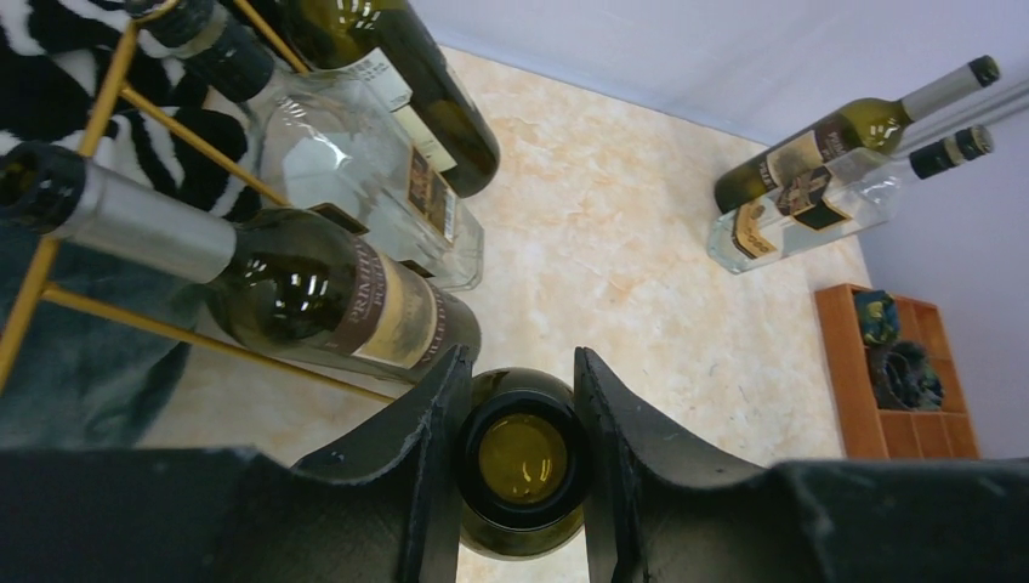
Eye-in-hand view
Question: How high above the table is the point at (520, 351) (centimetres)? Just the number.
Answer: 0.0

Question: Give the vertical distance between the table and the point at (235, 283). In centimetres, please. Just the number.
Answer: 17.1

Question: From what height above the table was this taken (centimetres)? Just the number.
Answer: 41.4

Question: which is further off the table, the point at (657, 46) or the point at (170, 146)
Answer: point at (657, 46)

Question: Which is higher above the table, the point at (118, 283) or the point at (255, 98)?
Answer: point at (255, 98)

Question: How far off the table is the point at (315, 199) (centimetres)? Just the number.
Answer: 13.4

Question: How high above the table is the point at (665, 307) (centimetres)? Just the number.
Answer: 0.0

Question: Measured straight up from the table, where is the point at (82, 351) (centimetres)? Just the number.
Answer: 7.9

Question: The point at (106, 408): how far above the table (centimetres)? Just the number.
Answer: 5.2

